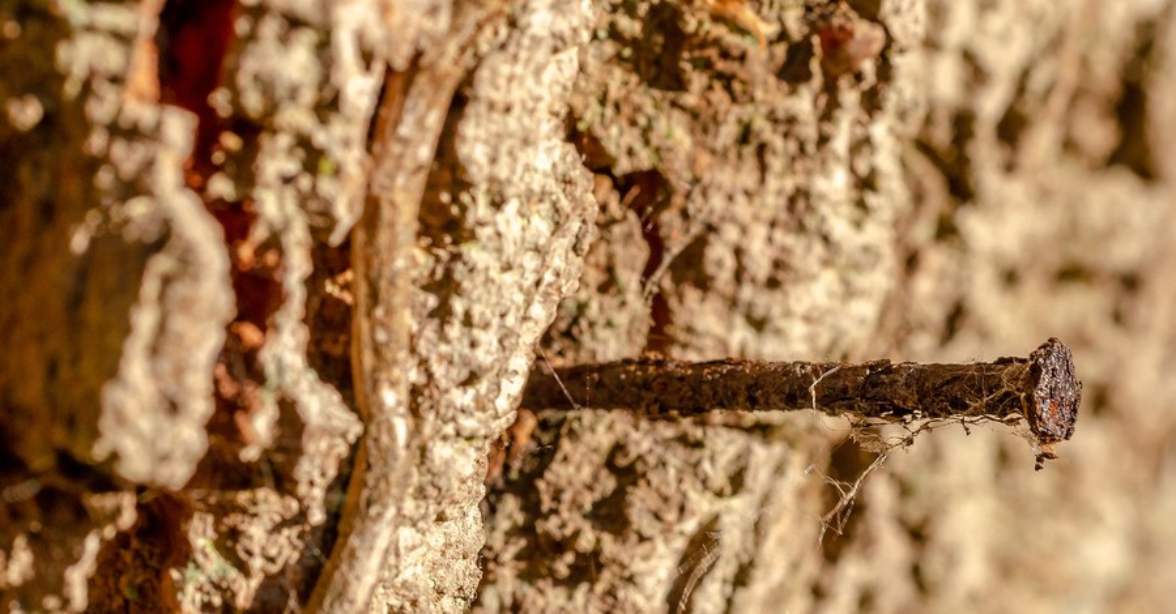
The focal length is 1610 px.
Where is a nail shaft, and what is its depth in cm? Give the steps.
Location: (833, 389)
Endpoints: (527, 386), (1079, 393)
Size in the image = sqrt((1079 - 527)^2 + (393 - 386)^2) = 552 px
True size ≈ 4.3 cm
Distance from the camera = focal length * true size / size in the image = 1610 * 4.3 / 552 = 12.5 cm
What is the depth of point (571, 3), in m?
0.12
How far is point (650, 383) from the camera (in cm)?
14.1
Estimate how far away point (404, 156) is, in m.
0.12
